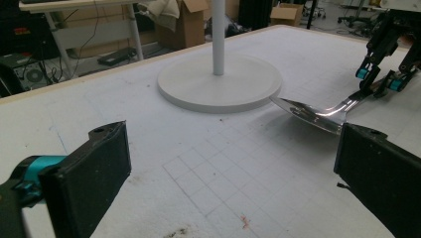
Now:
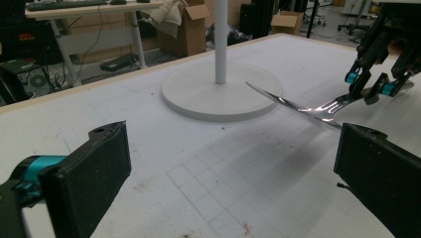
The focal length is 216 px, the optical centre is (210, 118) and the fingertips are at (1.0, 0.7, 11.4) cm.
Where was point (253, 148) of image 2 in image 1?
[252, 140]
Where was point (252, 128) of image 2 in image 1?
[251, 119]
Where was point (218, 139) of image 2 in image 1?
[216, 131]
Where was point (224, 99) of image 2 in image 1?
[222, 90]
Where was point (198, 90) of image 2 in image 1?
[195, 82]
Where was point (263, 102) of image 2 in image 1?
[263, 93]
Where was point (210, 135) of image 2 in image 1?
[207, 127]
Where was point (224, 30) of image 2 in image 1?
[222, 22]
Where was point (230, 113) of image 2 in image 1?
[229, 104]
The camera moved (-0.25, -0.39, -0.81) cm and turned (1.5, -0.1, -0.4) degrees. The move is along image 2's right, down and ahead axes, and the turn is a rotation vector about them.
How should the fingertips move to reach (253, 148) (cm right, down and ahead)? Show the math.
Match in image 1: (252, 140)
Lens distortion: small
With the camera's turn undone = (252, 140) rotated by (-1.5, 0.1, 0.4) degrees = (252, 146)
Disparity in y = 146 - 148 = -2 px, too small to triangulate
Depth ≈ 25.9 cm
Right of the camera = (x - centre x) * depth / focal length = (253 - 210) * 25.9 / 216 = 5.2 cm
Down from the camera = (y - centre y) * depth / focal length = (148 - 118) * 25.9 / 216 = 3.6 cm
From the fingertips = (right, down, depth) - fingertips = (5.2, 3.6, 25.9) - (1.0, 0.7, 11.4) = (4.2, 2.9, 14.5) cm
If I closed now, would that point be between the fingertips? no
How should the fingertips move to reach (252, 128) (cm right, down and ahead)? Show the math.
Match in image 1: (251, 119)
Lens distortion: small
With the camera's turn undone = (251, 119) rotated by (-1.5, 0.1, 0.4) degrees = (251, 125)
Disparity in y = 125 - 128 = -3 px, too small to triangulate
Depth ≈ 29.1 cm
Right of the camera = (x - centre x) * depth / focal length = (252 - 210) * 29.1 / 216 = 5.7 cm
Down from the camera = (y - centre y) * depth / focal length = (128 - 118) * 29.1 / 216 = 1.3 cm
From the fingertips = (right, down, depth) - fingertips = (5.7, 1.3, 29.1) - (1.0, 0.7, 11.4) = (4.7, 0.6, 17.7) cm
If I closed now, would that point be between the fingertips? no
